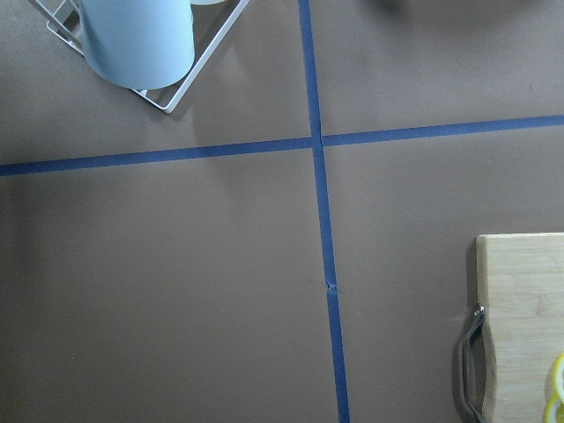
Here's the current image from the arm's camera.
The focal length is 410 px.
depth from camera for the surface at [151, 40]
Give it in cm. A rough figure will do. Roughly 25 cm from the viewpoint.
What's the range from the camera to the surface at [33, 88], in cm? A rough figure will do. 37 cm, roughly.
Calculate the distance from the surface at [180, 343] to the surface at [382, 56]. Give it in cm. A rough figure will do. I get 32 cm.
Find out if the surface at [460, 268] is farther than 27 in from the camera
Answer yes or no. no
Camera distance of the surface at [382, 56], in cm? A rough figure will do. Estimated at 38 cm.
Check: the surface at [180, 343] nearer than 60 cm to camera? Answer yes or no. yes
